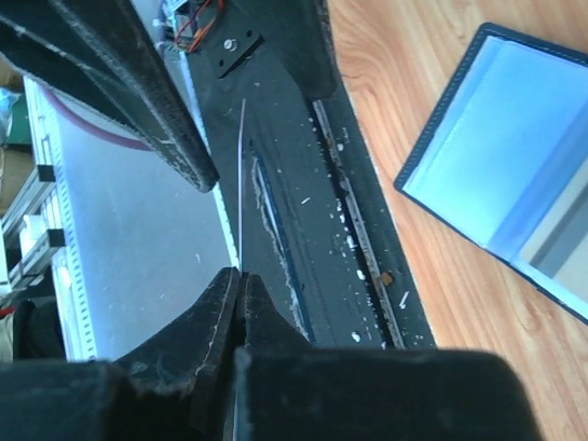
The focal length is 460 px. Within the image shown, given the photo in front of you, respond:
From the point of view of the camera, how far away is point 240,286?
12.9 cm

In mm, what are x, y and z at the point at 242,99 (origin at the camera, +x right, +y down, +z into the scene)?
(-45, -103, 395)

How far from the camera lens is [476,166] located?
0.830 ft

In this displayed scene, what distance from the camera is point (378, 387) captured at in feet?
0.109

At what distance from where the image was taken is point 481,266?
26.3 cm

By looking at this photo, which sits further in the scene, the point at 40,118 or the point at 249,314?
the point at 40,118

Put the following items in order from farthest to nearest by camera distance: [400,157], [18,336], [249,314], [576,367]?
[18,336] → [400,157] → [576,367] → [249,314]

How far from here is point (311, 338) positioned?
1.136 ft

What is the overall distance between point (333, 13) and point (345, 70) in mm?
44

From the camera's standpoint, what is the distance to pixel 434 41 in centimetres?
27.9

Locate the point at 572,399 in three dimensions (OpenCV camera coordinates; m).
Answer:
(0.135, 0.088, 0.234)

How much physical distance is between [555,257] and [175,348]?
206 millimetres

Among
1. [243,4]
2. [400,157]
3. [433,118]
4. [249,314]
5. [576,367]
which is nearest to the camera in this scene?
[249,314]

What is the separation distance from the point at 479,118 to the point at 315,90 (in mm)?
126

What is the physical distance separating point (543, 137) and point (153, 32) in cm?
41.6

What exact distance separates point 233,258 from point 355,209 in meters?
0.130

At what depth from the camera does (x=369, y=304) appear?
1.037 ft

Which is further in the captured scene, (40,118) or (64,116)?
(40,118)

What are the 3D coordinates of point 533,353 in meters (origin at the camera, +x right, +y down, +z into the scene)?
(0.123, 0.068, 0.246)

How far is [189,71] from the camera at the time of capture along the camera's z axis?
0.447m

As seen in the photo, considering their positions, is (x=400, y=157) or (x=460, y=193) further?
(x=400, y=157)

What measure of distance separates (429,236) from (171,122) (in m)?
0.200

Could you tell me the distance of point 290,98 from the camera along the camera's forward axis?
1.184ft
